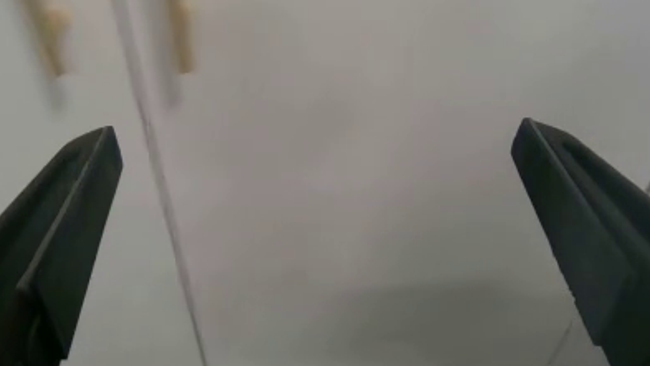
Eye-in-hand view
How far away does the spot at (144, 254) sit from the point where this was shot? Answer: 47.3 cm or so.
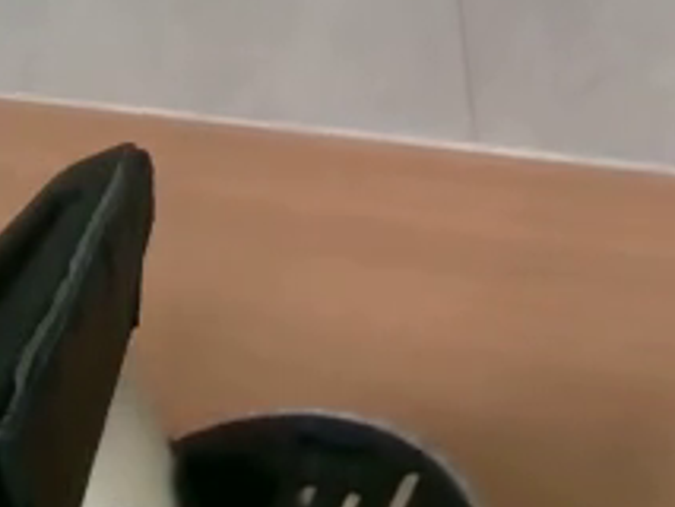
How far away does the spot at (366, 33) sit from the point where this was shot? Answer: 78.6 cm or so.
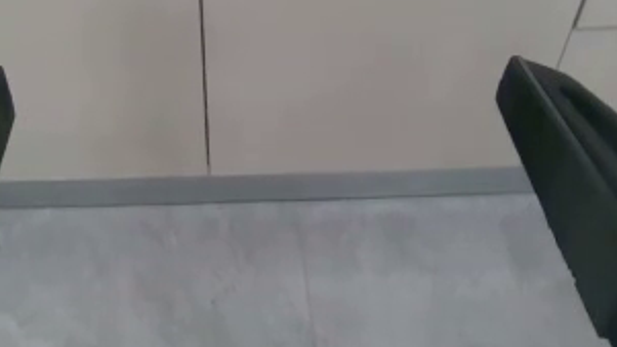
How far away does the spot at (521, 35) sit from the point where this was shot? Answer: 79.3 cm or so.
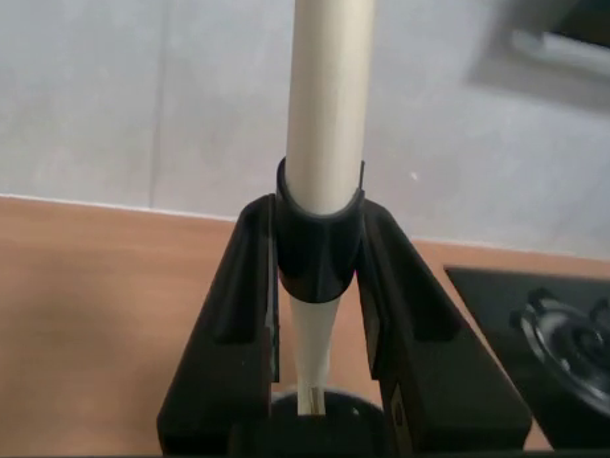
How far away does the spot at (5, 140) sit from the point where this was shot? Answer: 58.8 cm or so.
